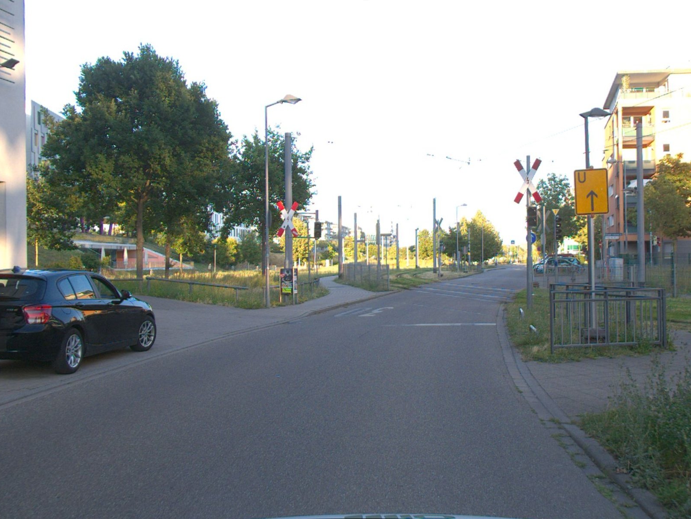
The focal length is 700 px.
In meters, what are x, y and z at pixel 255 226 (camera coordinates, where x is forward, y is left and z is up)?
(45.41, 5.82, 2.03)

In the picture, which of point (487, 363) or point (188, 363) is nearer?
point (487, 363)

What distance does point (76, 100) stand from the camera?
3253cm

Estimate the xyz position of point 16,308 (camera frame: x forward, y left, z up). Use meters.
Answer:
(9.33, 4.35, -0.62)

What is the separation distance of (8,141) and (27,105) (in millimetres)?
1467

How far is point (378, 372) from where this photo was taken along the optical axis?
1020 centimetres

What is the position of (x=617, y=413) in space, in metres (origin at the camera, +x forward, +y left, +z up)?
(6.20, -2.44, -1.31)

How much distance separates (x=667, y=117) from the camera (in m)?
60.9

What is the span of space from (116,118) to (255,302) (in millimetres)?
11183

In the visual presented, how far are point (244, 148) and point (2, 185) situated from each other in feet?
91.6

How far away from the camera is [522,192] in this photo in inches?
798

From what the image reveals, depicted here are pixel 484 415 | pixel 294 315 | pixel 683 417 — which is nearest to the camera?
pixel 683 417

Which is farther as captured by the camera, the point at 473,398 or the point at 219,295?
the point at 219,295

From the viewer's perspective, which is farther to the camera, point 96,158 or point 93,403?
point 96,158

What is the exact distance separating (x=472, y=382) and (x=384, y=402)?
190cm

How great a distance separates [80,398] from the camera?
8.65 m

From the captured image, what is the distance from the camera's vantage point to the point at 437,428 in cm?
674

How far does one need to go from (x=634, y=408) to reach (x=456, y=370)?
4534 millimetres

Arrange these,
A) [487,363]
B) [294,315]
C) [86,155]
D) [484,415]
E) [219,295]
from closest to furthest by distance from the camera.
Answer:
1. [484,415]
2. [487,363]
3. [294,315]
4. [219,295]
5. [86,155]

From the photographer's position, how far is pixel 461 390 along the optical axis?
8.83 m

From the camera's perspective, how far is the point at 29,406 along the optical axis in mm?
8190

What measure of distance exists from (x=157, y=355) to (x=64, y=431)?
5.91m

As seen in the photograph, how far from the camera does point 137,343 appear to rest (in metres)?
12.2
